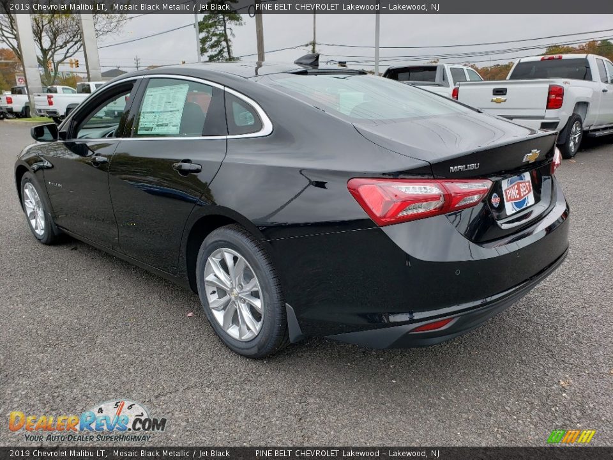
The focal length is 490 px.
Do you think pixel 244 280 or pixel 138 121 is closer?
pixel 244 280

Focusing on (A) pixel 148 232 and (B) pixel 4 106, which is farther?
(B) pixel 4 106

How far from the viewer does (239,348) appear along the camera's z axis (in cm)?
270

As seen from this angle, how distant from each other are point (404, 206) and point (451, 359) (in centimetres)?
110

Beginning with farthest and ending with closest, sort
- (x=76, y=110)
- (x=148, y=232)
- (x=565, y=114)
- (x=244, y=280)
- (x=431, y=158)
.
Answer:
(x=565, y=114)
(x=76, y=110)
(x=148, y=232)
(x=244, y=280)
(x=431, y=158)

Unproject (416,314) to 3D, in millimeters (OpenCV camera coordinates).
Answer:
(464, 359, 2094)

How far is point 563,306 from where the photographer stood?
3205 millimetres

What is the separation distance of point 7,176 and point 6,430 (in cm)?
793

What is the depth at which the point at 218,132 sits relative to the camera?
2.77 meters

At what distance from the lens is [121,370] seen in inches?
103

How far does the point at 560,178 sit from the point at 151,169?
6467mm

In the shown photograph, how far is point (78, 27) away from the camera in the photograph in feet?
128

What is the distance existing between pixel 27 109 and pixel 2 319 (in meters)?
31.1

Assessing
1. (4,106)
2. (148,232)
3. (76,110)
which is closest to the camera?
(148,232)

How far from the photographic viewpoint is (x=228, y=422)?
2.22 metres

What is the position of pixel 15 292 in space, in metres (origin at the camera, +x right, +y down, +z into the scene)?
(-2.14, 0.46, 3.63)

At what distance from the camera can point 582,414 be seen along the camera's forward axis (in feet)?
7.24

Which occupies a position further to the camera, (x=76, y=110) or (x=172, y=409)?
(x=76, y=110)

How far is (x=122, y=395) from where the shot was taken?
2.43 meters

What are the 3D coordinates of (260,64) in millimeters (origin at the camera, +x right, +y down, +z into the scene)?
(-301, -1072, 3207)

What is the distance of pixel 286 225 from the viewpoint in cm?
228

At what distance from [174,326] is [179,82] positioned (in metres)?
1.53

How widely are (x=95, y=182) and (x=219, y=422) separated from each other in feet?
6.91
